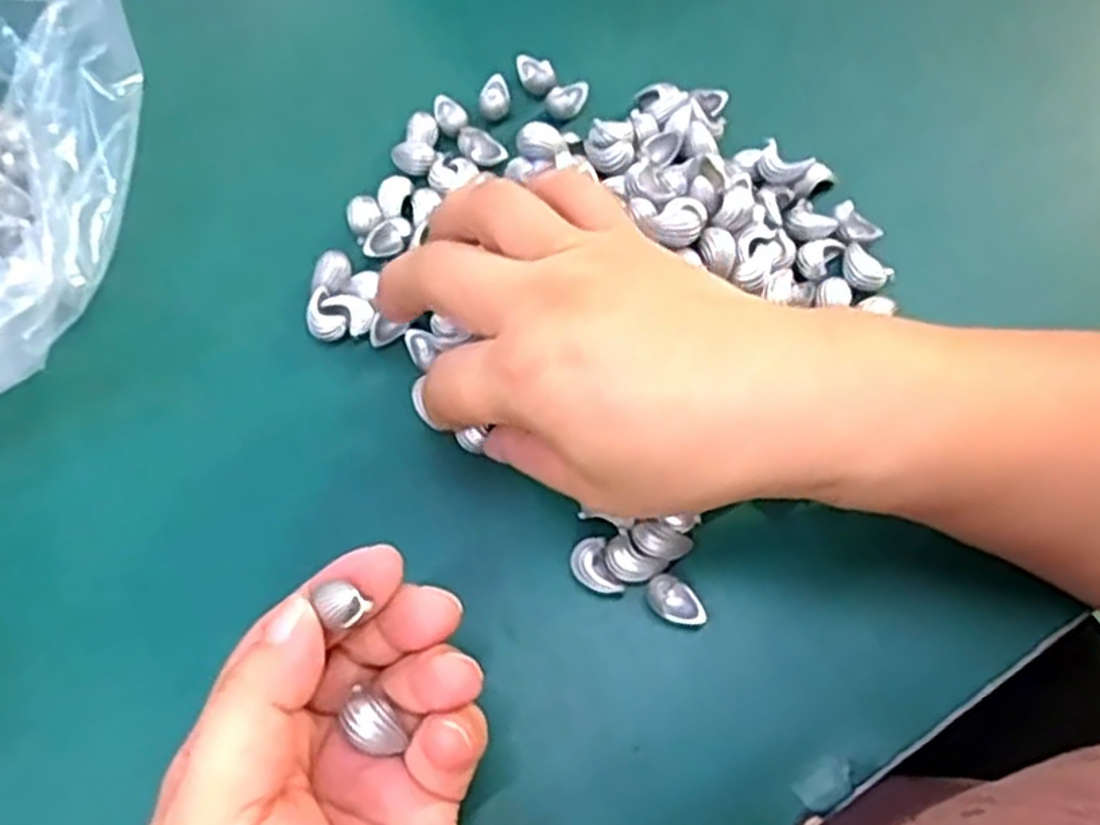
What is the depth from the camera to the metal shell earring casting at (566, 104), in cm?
35.7
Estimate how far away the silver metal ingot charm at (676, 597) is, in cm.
28.1
